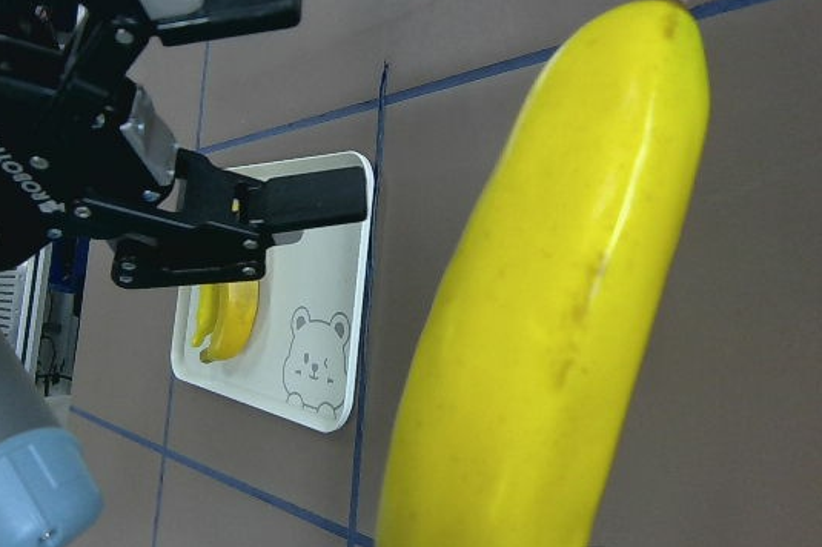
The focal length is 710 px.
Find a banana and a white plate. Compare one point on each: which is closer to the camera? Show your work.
Banana: pixel (533, 340), depth ≈ 11.5 cm
White plate: pixel (311, 289), depth ≈ 72.7 cm
Comparison: 11.5 < 72.7
Closer: banana
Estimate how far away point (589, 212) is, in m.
0.118
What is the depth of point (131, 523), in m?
0.966
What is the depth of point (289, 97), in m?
0.817
